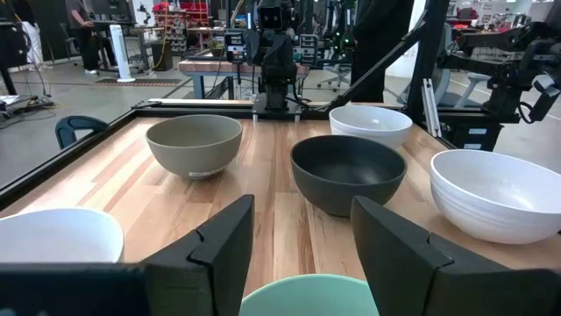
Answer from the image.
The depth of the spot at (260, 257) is 314 mm.
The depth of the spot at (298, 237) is 345 mm.
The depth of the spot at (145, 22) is 4265 mm.
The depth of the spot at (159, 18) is 4279 mm.
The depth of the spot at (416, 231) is 76 mm.
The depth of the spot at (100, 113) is 3299 mm.
